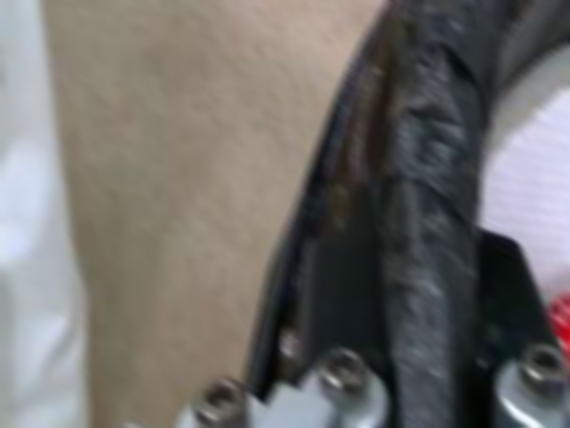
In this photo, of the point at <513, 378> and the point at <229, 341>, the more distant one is the point at <229, 341>.
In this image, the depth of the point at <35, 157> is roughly 35.7 centimeters.
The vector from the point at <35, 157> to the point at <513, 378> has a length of 32.1 centimeters.
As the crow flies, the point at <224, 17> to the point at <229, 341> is 37.9 centimeters.
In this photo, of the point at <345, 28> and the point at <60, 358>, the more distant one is the point at <345, 28>.
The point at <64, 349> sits 41.5 centimeters from the camera.
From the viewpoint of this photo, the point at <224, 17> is 83.4 centimeters away.
